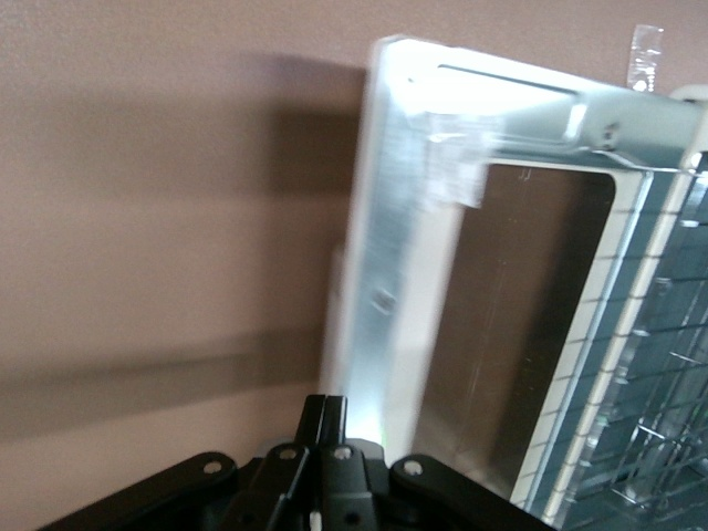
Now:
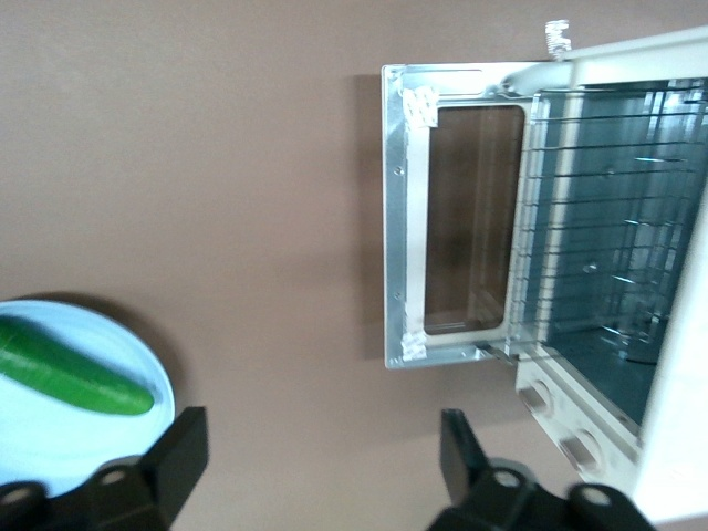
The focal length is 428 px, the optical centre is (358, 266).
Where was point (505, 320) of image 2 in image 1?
hidden
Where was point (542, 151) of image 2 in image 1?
[623, 260]
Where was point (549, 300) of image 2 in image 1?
[574, 485]
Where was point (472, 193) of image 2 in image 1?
[476, 310]
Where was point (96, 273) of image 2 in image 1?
out of view
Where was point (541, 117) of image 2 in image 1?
[636, 202]
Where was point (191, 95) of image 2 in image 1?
out of view
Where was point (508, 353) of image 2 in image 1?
out of view
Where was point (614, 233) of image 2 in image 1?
[669, 379]
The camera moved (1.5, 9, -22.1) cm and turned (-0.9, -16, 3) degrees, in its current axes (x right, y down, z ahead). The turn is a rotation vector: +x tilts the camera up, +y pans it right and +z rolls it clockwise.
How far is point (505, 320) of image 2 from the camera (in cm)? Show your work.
Same point in image 1: hidden, so can't triangulate
Depth ~ 44.6 cm
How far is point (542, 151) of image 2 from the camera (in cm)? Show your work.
Same point in image 1: (623, 260)
Lens distortion: small
Corrected for the turn = (623, 260) rotated by (0.9, 16, -3) degrees = (829, 229)
Disparity in x = 829 - 542 = 287 px
Pixels from centre = 829 - 358 = 471 px
Depth = (focal length * move right - pixels from centre * move ahead) / disparity = (428 * 1.5 - 471 * (-22.1)) / 287 = (642 - (-10409.1)) / 287 = 11051.1 / 287 = 38.5 cm
